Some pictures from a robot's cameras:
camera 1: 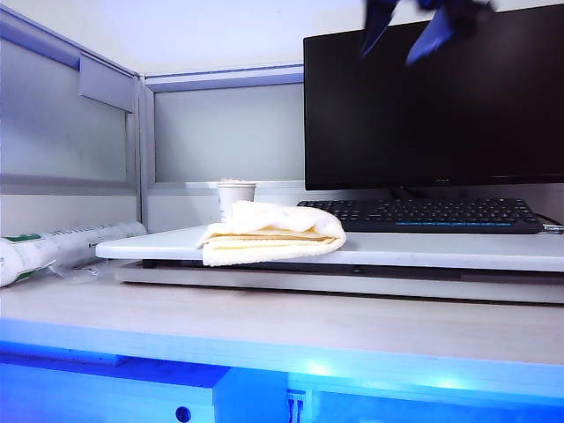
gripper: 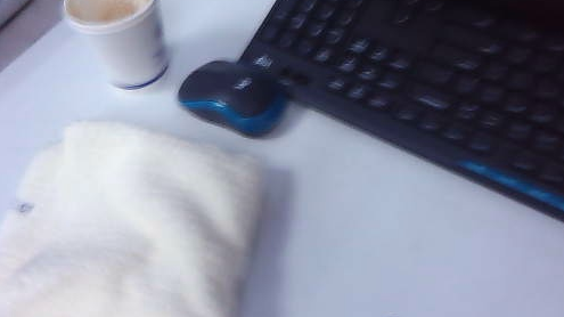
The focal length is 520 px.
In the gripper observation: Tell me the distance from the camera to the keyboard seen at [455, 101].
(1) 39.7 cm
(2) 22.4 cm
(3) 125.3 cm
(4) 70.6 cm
(1) 39.7 cm
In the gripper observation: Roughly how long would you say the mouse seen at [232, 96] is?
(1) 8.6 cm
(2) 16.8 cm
(1) 8.6 cm
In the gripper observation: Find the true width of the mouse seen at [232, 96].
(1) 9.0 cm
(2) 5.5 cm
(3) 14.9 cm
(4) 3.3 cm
(2) 5.5 cm
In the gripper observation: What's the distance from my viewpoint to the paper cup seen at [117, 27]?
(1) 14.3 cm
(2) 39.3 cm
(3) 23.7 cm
(2) 39.3 cm
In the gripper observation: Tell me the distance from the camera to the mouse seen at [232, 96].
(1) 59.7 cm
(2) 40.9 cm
(2) 40.9 cm
